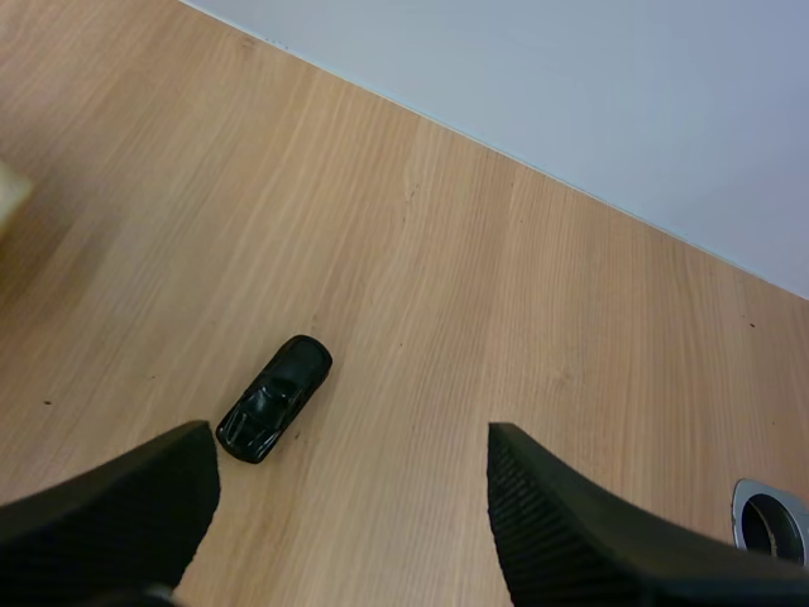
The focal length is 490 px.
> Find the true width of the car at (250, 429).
0.027 metres
